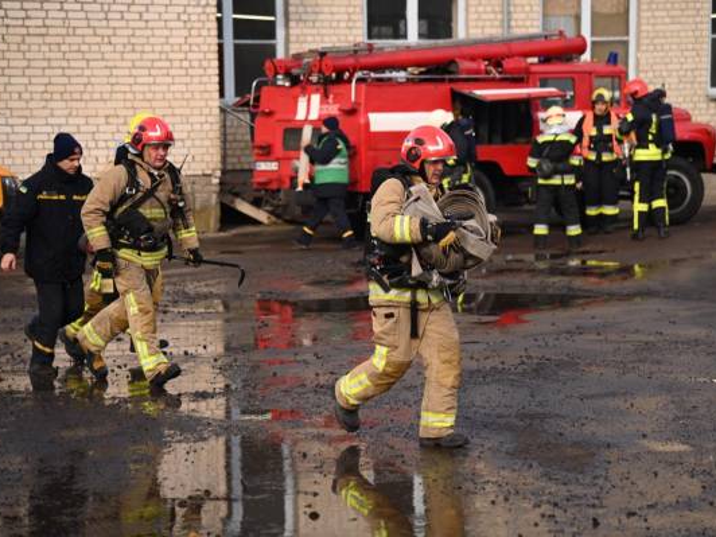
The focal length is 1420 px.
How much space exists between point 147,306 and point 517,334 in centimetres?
327

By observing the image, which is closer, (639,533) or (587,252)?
(639,533)

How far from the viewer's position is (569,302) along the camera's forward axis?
1281 cm

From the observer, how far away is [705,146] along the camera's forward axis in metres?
19.5

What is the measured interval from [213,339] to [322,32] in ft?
39.2

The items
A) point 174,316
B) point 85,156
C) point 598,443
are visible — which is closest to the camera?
point 598,443

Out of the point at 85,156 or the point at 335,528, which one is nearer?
the point at 335,528

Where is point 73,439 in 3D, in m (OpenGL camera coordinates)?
(-1.56, -0.94, -7.77)

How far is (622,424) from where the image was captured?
7953 millimetres

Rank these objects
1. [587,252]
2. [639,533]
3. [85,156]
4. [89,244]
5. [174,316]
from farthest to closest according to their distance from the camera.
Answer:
[85,156], [587,252], [174,316], [89,244], [639,533]

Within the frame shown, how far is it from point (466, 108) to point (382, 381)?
11.5m

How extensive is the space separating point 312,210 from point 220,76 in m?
5.05

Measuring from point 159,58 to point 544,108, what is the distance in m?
5.49

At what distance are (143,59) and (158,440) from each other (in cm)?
1302

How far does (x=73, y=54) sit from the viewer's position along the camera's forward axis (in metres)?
19.6

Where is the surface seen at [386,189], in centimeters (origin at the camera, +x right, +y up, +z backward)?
(15, 41, -736)

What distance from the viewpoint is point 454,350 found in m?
7.44

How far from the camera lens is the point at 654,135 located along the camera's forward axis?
56.6 feet

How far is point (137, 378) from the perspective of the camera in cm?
958

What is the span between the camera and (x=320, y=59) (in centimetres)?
1836

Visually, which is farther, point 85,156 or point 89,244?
point 85,156

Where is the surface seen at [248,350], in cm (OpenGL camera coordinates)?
(-82, -62, -1063)

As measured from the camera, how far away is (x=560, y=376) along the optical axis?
9395 millimetres
